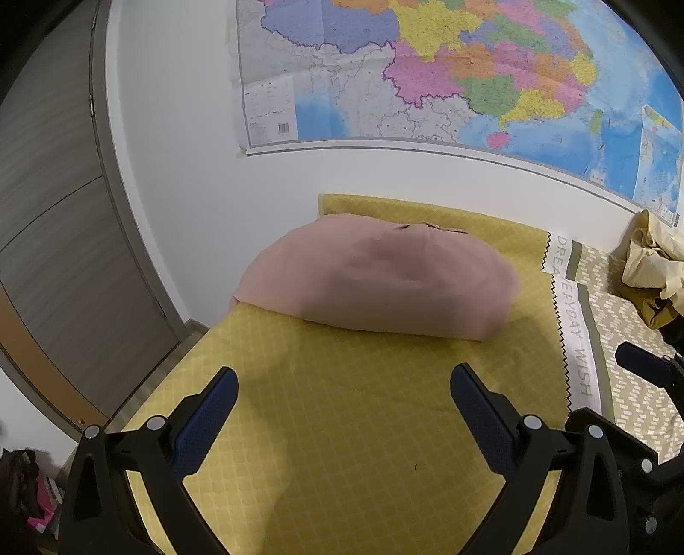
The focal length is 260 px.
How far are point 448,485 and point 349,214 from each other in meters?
0.439

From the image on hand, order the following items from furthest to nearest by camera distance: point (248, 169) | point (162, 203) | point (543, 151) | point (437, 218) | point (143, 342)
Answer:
point (143, 342)
point (162, 203)
point (248, 169)
point (437, 218)
point (543, 151)

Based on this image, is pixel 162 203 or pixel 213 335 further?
pixel 162 203

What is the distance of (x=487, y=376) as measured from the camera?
0.666ft

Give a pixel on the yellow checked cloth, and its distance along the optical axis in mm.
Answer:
(350, 427), 182 mm

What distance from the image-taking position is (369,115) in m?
0.357

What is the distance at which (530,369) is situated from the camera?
7.84 inches

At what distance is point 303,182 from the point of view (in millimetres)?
495

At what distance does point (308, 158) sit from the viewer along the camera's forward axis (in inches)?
17.95

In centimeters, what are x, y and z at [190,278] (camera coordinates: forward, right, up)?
(98.3, -63.6, 7.3)

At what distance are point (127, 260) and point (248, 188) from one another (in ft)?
2.497

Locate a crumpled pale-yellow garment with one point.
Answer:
(654, 264)

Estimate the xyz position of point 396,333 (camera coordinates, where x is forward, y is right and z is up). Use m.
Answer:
(0.254, 0.055, -0.038)

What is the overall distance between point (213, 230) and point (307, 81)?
0.529 meters

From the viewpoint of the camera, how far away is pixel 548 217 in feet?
1.033

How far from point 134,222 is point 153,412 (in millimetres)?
1064

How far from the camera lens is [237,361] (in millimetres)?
235

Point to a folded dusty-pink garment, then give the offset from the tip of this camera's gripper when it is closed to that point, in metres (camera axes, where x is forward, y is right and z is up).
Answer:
(376,277), offset (0.127, 0.035, 0.052)

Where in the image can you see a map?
(427, 72)

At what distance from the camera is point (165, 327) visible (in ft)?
3.603

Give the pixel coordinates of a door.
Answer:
(51,256)

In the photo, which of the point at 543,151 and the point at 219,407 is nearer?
the point at 219,407
